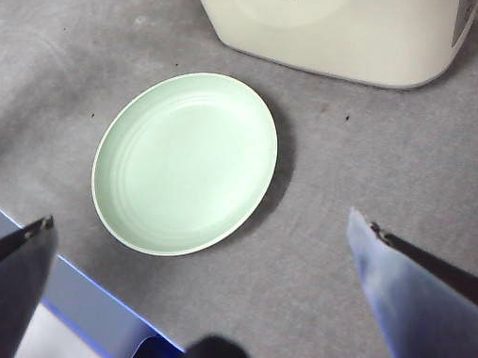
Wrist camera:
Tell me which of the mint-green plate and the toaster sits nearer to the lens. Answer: The toaster, it seems.
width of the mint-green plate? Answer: Approximately 19.7cm.
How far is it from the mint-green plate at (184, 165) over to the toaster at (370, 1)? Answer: I'd say 23.0cm.
